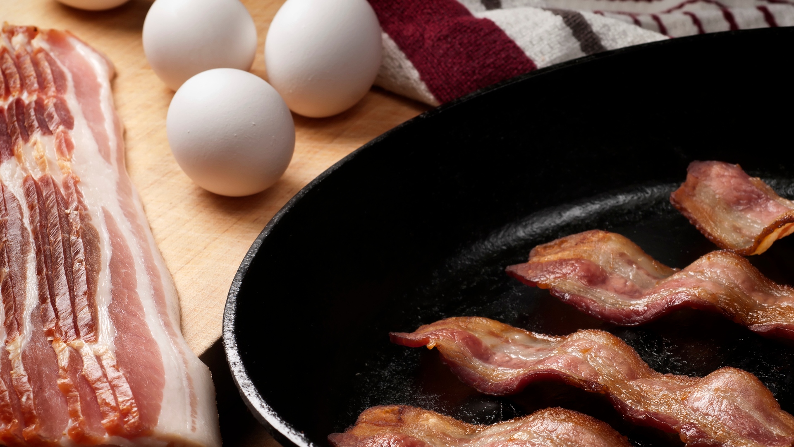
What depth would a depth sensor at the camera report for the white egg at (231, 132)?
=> 374 millimetres.
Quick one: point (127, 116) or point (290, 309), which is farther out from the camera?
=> Point (127, 116).
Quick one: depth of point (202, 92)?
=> 378 millimetres.
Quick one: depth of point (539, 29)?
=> 433 millimetres.
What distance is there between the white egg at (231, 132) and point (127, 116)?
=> 85 millimetres.
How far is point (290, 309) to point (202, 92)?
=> 87 millimetres.
